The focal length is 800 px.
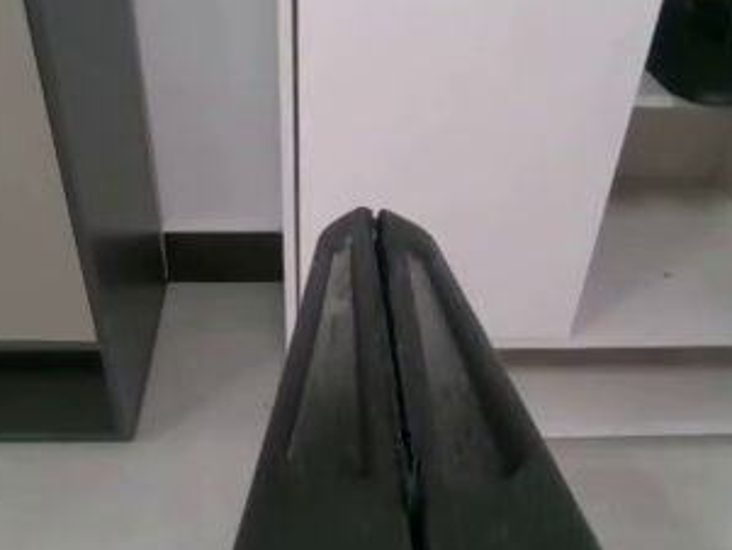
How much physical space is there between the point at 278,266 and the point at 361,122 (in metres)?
0.483

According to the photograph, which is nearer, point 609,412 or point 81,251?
point 81,251

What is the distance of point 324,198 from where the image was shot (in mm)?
704

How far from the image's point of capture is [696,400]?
0.965m

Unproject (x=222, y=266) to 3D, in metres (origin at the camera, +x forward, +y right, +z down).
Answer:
(1.121, -0.206, -0.012)

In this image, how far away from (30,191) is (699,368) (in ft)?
2.566

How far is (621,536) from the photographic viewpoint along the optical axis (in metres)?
0.871

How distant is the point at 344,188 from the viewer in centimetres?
70.0

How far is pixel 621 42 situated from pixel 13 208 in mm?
530

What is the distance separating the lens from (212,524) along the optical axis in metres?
0.836

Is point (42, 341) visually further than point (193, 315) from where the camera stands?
No

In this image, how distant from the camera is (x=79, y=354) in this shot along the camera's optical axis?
92.4 cm

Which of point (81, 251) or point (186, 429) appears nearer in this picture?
point (81, 251)

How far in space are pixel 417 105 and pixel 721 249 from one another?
0.504 m

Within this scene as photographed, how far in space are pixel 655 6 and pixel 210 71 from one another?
0.521m

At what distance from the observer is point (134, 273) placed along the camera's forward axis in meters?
0.907

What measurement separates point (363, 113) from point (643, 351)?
53.7 cm

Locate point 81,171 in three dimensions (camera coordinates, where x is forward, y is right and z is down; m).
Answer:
(0.696, -0.254, -0.092)

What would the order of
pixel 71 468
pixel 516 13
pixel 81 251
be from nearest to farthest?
pixel 516 13
pixel 81 251
pixel 71 468

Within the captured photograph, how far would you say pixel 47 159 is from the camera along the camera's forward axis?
2.183 ft

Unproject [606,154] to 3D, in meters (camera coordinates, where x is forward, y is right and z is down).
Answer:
(0.704, 0.204, -0.103)

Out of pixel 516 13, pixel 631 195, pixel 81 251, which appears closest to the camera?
pixel 516 13

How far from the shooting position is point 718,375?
0.987m
